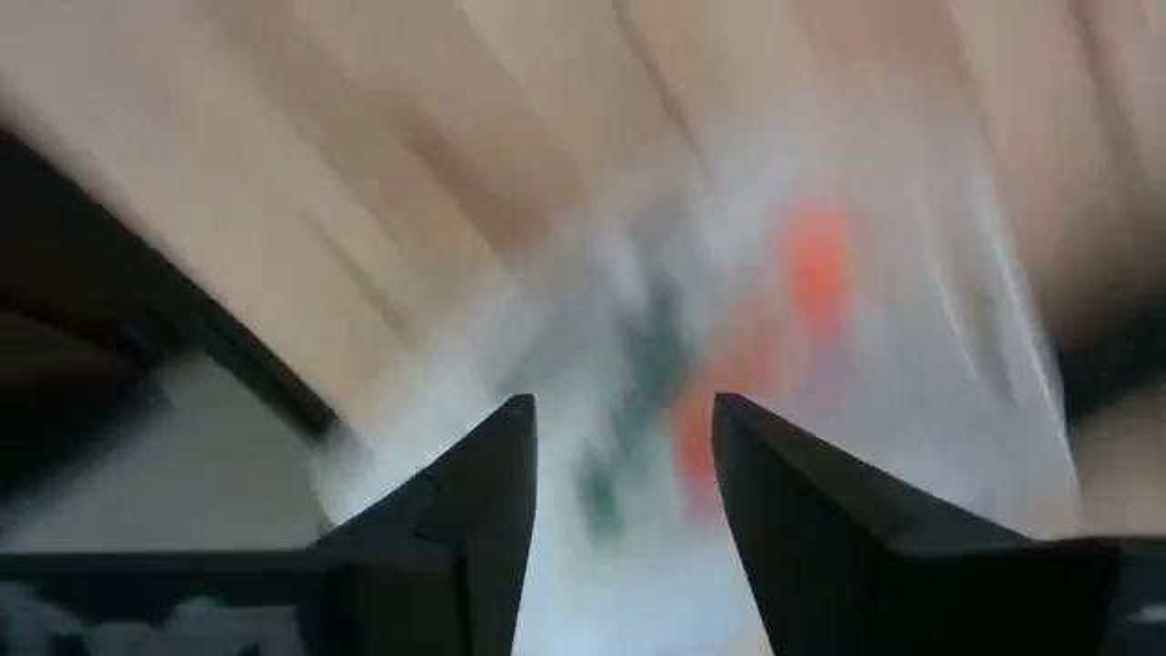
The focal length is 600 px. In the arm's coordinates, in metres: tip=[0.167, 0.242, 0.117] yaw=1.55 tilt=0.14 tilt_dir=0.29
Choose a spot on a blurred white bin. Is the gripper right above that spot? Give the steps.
Blurred white bin: at (764, 365)
Spot straight below the gripper: (593, 211)
Gap right in the picture ≈ 0.073 m
Gap up in the picture ≈ -0.067 m
Picture right, in the arm's axes = (cos(yaw), sin(yaw)) = (cos(1.55), sin(1.55)) = (0.021, 1.000)
Picture up, in the arm's axes = (-sin(yaw), cos(yaw)) = (-1.000, 0.021)
Move = gap right · picture right + gap up · picture up = 0.073 · (0.021, 1.000) + (-0.067) · (-1.000, 0.021) = (0.069, 0.072) m
Target = tip + move = (0.167, 0.242) + (0.069, 0.072) = (0.236, 0.314) m
Length of the move = √(0.069² + 0.072²) = 0.100 m
Lined up (within 0.02 m)? 0.100 ≥ 0.02, so no
